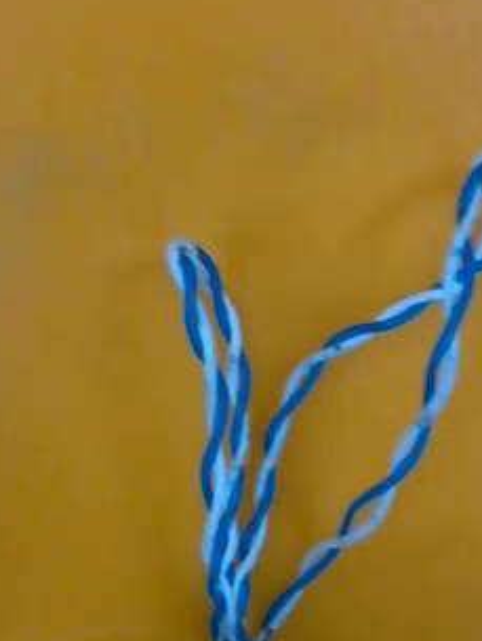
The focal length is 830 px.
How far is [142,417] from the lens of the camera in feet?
0.323

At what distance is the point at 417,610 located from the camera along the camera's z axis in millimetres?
103

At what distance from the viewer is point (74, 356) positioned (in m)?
0.097

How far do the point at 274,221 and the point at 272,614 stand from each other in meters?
0.049

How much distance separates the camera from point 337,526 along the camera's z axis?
3.99 inches

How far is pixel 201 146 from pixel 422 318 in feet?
0.104

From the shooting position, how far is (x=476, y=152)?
94mm

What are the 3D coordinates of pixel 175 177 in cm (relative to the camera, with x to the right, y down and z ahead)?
(-0.7, -1.5, 9.4)

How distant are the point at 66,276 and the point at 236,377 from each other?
0.89 inches

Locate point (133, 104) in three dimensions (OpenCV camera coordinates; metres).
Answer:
(-0.012, -0.023, 0.093)

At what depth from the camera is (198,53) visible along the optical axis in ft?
0.302

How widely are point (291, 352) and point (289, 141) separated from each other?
2.3cm

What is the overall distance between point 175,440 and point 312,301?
0.023 m

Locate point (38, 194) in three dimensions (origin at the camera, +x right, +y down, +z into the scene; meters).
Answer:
(-0.022, -0.014, 0.094)

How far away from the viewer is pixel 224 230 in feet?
0.312

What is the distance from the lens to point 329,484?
10.0 cm

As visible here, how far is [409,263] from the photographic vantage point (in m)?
0.096
